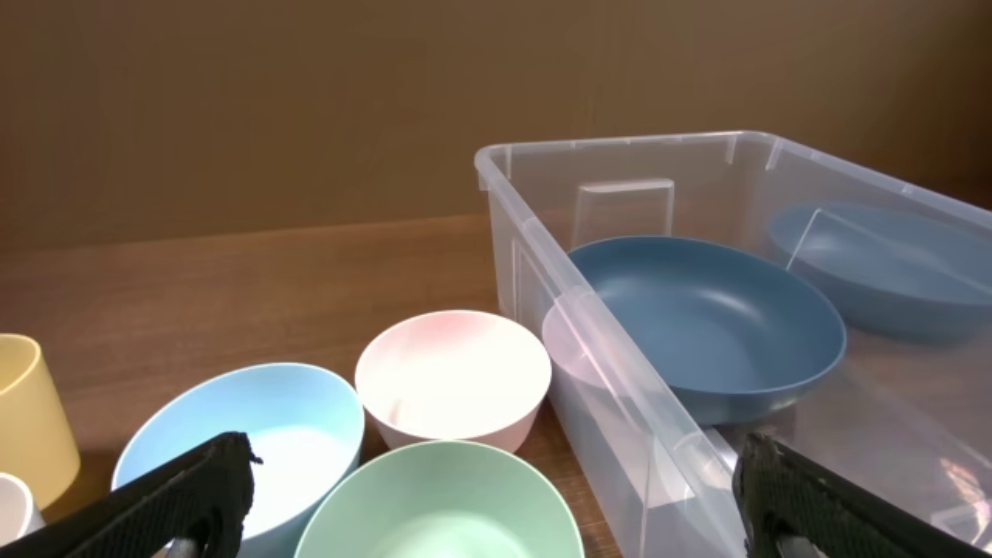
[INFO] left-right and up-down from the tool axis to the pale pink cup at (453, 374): left: 3.2 centimetres / down: 14.5 centimetres
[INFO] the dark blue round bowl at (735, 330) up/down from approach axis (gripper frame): down: 12.5 centimetres
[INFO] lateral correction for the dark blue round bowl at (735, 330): right
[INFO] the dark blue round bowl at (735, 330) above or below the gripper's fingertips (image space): above
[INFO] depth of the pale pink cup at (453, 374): 35.8 centimetres
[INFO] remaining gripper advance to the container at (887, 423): 18.4 centimetres
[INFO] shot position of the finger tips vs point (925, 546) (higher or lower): higher
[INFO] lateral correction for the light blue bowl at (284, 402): left
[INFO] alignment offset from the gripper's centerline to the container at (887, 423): right: 25.8 centimetres / down: 15.7 centimetres
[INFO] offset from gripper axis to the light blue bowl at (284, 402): left: 13.3 centimetres / down: 13.4 centimetres
